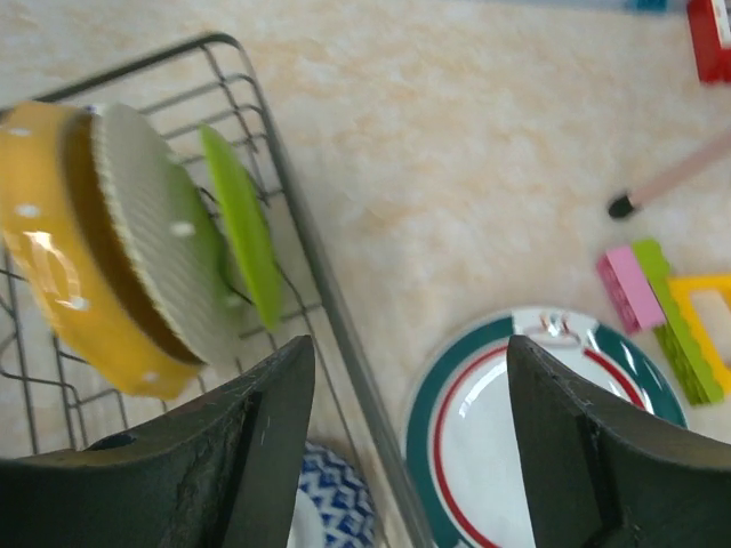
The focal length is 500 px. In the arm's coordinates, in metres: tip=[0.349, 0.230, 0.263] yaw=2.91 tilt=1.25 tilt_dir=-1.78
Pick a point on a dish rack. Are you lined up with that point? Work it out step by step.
Dish rack: pixel (30, 404)
Where the gripper would land if lowered straight down: (434, 422)
Offset right in the picture ≈ -0.323 m
Offset up in the picture ≈ 0.013 m
Picture right, in the arm's axes = (cos(yaw), sin(yaw)) = (cos(2.91), sin(2.91)) = (-0.973, 0.230)
Picture up, in the arm's axes = (-sin(yaw), cos(yaw)) = (-0.230, -0.973)
Move = offset right × picture right + offset up × picture up = -0.323 × (-0.973, 0.230) + 0.013 × (-0.230, -0.973) = (0.311, -0.087) m
Target = tip + move = (0.349, 0.230) + (0.311, -0.087) = (0.660, 0.143) m
Length of the move = √(0.311² + (-0.087)²) = 0.323 m
Lined up (within 0.02 m)? 0.323 ≥ 0.02, so no
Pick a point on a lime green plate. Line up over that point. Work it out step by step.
Lime green plate: pixel (244, 223)
Where the gripper would land if lowered straight down: (434, 422)
Offset right in the picture ≈ -0.107 m
Offset up in the picture ≈ 0.100 m
Picture right, in the arm's axes = (cos(yaw), sin(yaw)) = (cos(2.91), sin(2.91)) = (-0.973, 0.230)
Picture up, in the arm's axes = (-sin(yaw), cos(yaw)) = (-0.230, -0.973)
Move = offset right × picture right + offset up × picture up = -0.107 × (-0.973, 0.230) + 0.100 × (-0.230, -0.973) = (0.081, -0.122) m
Target = tip + move = (0.349, 0.230) + (0.081, -0.122) = (0.430, 0.108) m
Length of the move = √(0.081² + (-0.122)²) = 0.146 m
Lined up before the move (within 0.02 m)? 0.146 ≥ 0.02, so no
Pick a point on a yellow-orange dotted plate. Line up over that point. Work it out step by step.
Yellow-orange dotted plate: pixel (99, 313)
Where the gripper would land if lowered straight down: (434, 422)
Offset right in the picture ≈ -0.157 m
Offset up in the picture ≈ 0.036 m
Picture right, in the arm's axes = (cos(yaw), sin(yaw)) = (cos(2.91), sin(2.91)) = (-0.973, 0.230)
Picture up, in the arm's axes = (-sin(yaw), cos(yaw)) = (-0.230, -0.973)
Move = offset right × picture right + offset up × picture up = -0.157 × (-0.973, 0.230) + 0.036 × (-0.230, -0.973) = (0.144, -0.071) m
Target = tip + move = (0.349, 0.230) + (0.144, -0.071) = (0.493, 0.159) m
Length of the move = √(0.144² + (-0.071)²) = 0.161 m
Lined up before the move (within 0.02 m)? 0.161 ≥ 0.02, so no
